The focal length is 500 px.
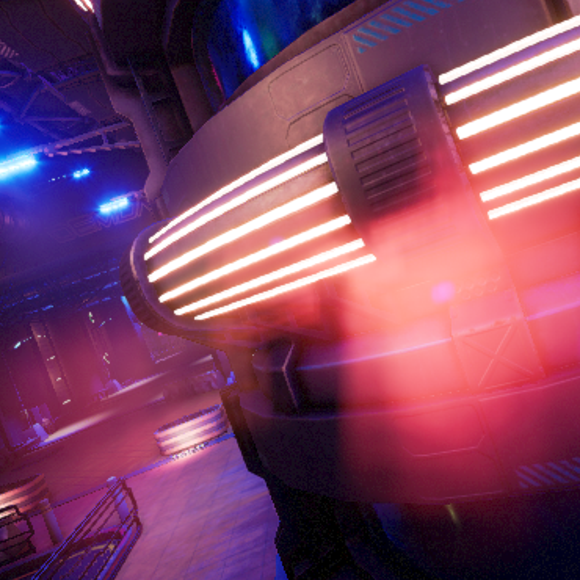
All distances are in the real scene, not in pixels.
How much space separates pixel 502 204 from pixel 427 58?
3.47ft

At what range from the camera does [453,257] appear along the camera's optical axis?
255 centimetres

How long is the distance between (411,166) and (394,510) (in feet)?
11.8

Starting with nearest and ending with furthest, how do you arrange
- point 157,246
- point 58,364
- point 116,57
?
point 157,246, point 116,57, point 58,364

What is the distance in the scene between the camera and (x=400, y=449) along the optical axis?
3.34 m

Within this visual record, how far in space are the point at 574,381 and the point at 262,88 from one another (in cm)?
265

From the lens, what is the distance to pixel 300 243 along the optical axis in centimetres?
263

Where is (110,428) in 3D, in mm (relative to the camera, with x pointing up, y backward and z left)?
(-6935, -27147, 8900)

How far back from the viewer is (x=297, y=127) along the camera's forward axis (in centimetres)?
321

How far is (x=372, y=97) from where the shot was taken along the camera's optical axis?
222cm

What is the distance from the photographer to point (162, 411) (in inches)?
1034

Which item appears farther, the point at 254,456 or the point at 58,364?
the point at 58,364

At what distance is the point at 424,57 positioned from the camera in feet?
8.91

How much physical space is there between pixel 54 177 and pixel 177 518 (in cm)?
2268

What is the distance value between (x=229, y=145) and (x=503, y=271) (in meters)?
2.10

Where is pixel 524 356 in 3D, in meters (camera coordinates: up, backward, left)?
(-0.39, -2.83, -1.39)

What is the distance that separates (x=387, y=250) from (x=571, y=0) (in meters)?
1.60

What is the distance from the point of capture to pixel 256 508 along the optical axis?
10.3 meters

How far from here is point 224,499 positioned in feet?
37.7

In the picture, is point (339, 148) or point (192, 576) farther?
point (192, 576)

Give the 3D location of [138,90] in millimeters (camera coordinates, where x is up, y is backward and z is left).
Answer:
(2478, -6310, 1823)

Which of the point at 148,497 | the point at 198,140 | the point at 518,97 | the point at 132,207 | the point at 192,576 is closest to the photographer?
the point at 518,97

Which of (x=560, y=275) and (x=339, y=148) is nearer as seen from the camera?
(x=339, y=148)
